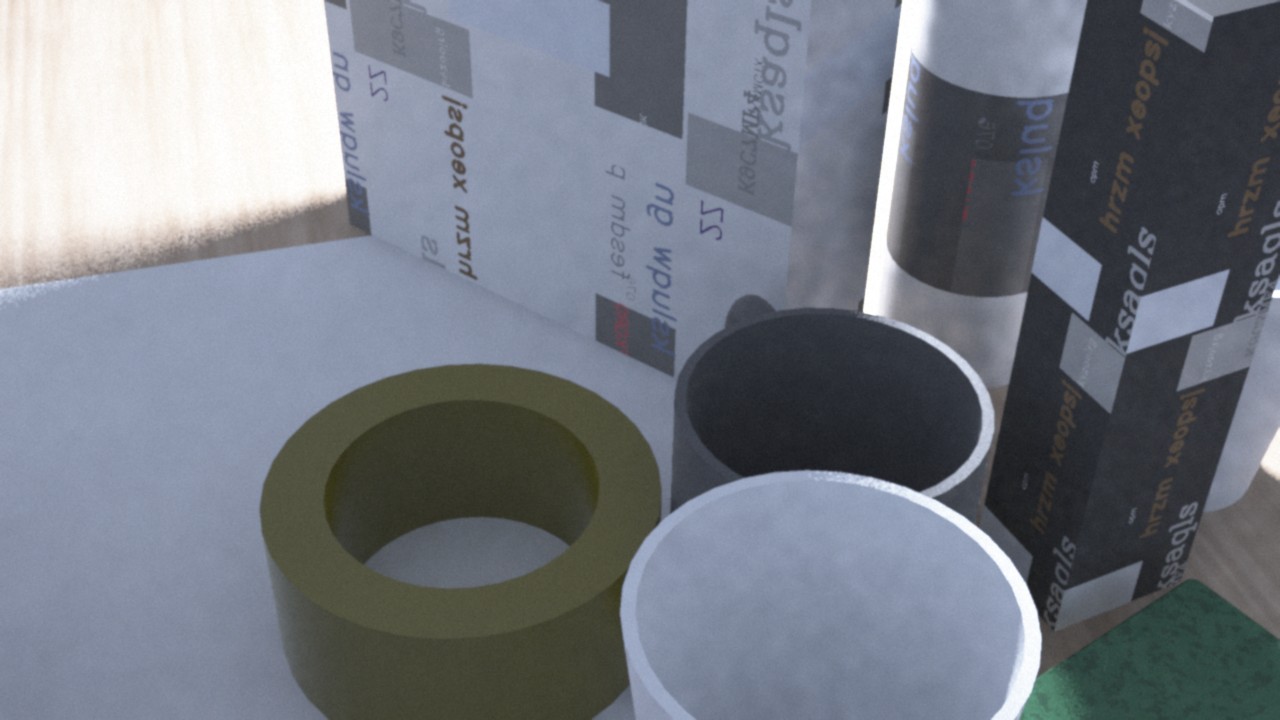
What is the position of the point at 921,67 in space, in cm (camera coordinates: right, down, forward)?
(8.8, -9.2, 49.8)

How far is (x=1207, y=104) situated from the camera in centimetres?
35.9

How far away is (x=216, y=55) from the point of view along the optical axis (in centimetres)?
73.8

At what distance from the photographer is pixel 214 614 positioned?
46.6 cm

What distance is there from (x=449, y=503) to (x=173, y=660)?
0.094 m

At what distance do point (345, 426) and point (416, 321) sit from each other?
0.407 ft

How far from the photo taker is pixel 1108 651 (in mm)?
426

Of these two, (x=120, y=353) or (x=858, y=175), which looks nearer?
(x=858, y=175)

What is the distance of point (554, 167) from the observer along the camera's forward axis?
0.537 meters

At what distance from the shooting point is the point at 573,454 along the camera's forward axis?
46.4 cm

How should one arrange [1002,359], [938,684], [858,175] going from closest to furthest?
[938,684], [858,175], [1002,359]

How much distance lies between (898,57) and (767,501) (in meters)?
0.443

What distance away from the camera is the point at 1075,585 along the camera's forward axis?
1.494 ft

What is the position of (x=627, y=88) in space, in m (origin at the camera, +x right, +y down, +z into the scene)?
(-0.004, -0.085, 0.498)

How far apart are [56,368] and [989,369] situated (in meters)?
0.324

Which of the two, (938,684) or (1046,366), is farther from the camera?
(1046,366)

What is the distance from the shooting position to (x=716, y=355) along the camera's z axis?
17.67 inches

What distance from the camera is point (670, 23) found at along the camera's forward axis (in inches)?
18.67

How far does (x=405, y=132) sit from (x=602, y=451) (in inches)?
7.12

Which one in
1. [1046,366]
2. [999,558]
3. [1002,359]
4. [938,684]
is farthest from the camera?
[1002,359]

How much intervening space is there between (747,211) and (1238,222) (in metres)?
0.154

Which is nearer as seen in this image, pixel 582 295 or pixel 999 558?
pixel 999 558

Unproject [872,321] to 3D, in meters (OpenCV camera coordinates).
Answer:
(0.067, -0.011, 0.455)
